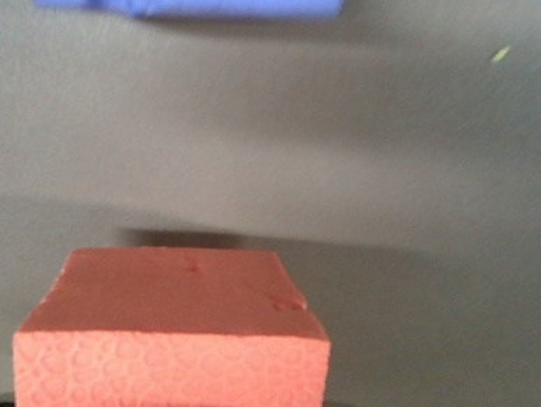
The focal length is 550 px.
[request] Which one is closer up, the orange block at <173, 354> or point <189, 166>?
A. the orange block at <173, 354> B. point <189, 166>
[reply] A
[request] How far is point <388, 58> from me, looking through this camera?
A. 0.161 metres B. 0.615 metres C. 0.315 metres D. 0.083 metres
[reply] A
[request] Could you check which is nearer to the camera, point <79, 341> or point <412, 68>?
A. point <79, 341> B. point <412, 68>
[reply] A
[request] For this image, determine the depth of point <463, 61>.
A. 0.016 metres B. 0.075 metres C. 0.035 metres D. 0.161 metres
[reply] D
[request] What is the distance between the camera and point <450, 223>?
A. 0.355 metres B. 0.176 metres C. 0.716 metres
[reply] B
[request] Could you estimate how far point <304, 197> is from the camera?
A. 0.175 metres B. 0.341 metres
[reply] A
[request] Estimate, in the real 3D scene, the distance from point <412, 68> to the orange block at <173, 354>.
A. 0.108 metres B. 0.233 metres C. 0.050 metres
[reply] A
